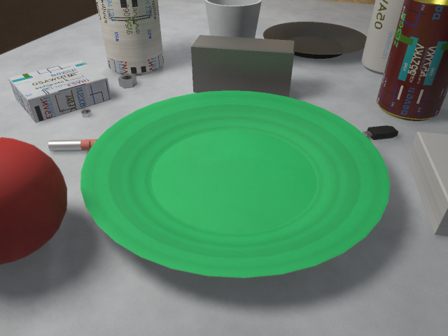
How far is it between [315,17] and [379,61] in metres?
0.285

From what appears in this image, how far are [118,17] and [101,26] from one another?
36 millimetres

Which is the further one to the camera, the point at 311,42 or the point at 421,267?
the point at 311,42

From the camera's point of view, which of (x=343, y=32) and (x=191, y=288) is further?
(x=343, y=32)

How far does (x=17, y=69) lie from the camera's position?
507 mm

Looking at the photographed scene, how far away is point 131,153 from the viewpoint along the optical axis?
1.068ft

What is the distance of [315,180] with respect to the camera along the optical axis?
308mm

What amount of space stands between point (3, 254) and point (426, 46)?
1.264ft

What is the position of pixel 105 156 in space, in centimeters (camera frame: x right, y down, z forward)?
(-10.0, -1.0, 31.0)

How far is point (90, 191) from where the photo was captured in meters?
0.269

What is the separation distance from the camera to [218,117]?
1.252ft

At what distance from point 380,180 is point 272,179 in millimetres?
84

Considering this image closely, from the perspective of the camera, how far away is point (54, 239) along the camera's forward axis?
0.261 meters

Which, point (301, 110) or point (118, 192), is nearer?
point (118, 192)

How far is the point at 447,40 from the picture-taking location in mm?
341

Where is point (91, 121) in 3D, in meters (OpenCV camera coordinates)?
(-0.142, -0.050, 0.394)

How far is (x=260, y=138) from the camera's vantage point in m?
0.360
